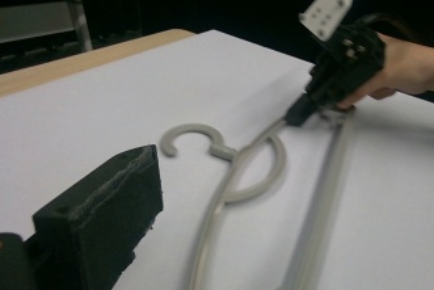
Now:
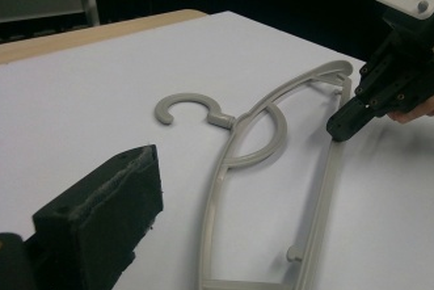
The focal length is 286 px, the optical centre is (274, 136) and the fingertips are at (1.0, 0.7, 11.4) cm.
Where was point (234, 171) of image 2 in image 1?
[230, 206]
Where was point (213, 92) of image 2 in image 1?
[214, 122]
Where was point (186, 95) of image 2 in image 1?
[190, 125]
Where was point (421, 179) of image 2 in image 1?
[411, 179]
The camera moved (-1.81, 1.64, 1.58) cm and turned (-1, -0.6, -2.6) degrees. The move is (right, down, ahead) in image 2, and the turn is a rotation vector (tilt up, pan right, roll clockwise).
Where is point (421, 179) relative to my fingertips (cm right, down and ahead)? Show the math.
Match in image 1: (411, 179)
Lens distortion: small
Without the rotation = (411, 179) rotated by (1, 0.6, 2.6) degrees = (412, 180)
Shift in x = 412 - 421 = -9 px, too small to triangulate
Depth ≈ 29.0 cm
Right of the camera ≈ 15.1 cm
Down from the camera ≈ 4.3 cm
Offset = (right, down, depth) - fingertips = (15.1, 4.3, 29.0) - (1.0, 0.7, 11.4) = (14.1, 3.6, 17.6) cm
Between the fingers? no
